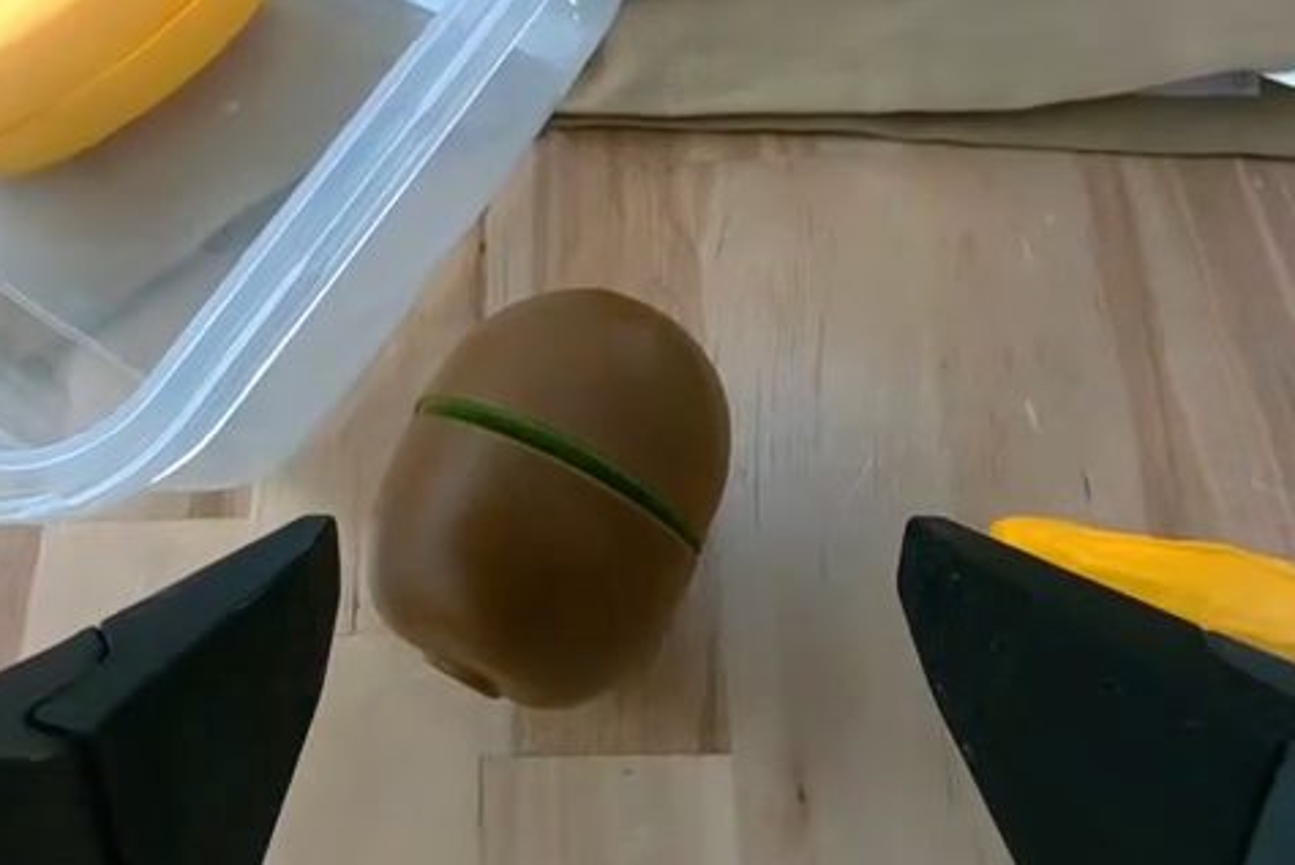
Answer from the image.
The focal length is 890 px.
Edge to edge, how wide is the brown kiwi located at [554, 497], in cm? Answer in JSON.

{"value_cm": 4.9}

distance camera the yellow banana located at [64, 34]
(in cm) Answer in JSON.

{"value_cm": 17.6}

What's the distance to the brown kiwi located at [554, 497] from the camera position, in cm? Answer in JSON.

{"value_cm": 12.4}

